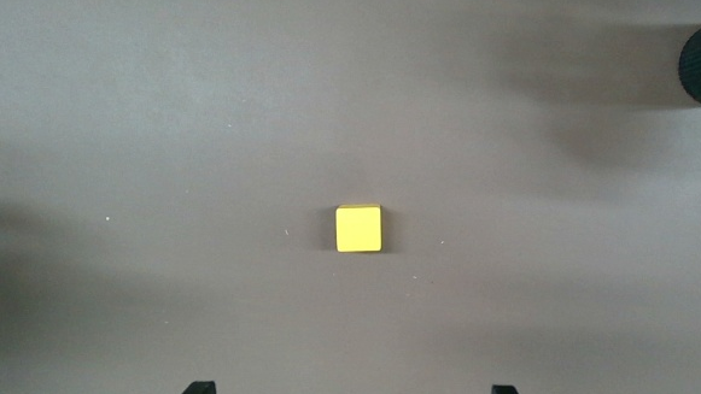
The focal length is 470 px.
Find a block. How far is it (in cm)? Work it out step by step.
Location: (357, 222)
Edge pixels: (358, 205), (358, 251)
Apparent span = 251 - 205 = 46 px
Real span ~ 5.2 cm
Depth = focal length * real span / apparent span = 470 * 5.2 / 46 = 53.1 cm
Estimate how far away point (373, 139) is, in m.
0.56
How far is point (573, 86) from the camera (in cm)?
55.3
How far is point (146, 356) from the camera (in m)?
0.60
